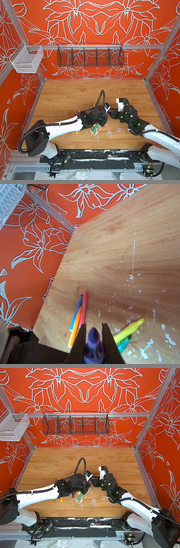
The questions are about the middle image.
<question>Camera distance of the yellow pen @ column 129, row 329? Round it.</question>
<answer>22 cm.</answer>
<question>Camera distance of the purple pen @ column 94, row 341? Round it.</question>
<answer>7 cm.</answer>
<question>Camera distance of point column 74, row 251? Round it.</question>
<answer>63 cm.</answer>
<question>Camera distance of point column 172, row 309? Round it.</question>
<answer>19 cm.</answer>
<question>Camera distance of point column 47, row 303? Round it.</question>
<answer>62 cm.</answer>
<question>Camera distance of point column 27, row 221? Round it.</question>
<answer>64 cm.</answer>
